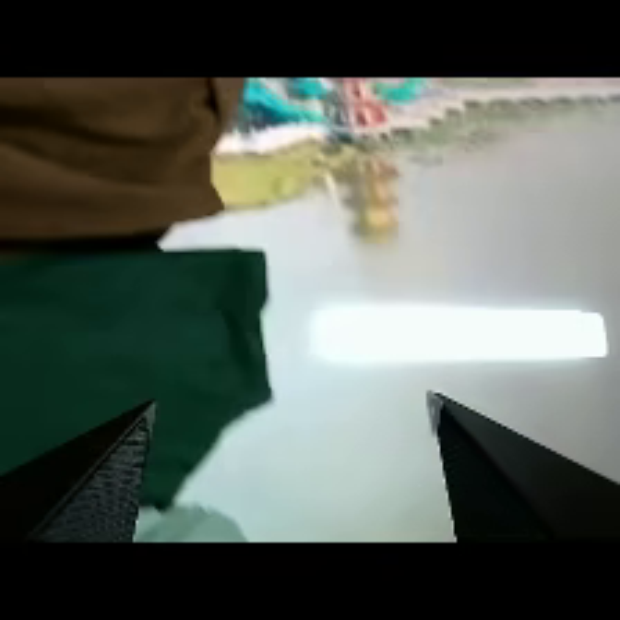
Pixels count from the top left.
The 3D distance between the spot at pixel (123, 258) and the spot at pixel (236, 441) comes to 13.2 cm.
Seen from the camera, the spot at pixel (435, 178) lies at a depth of 46.4 cm.
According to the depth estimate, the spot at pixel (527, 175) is 47.4 cm from the camera.
